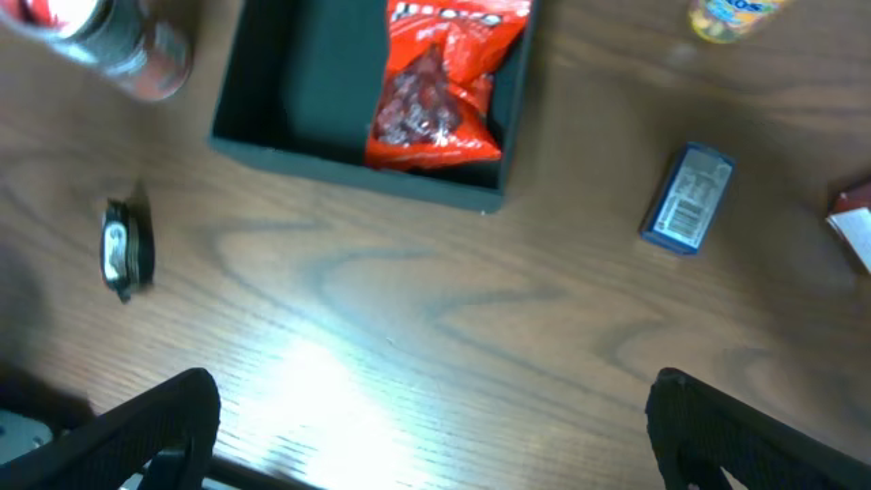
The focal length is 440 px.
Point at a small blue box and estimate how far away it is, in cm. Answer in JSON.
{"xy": [682, 215], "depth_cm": 32.3}
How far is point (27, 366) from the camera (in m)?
0.359
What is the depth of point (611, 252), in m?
0.346
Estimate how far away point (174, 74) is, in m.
0.361
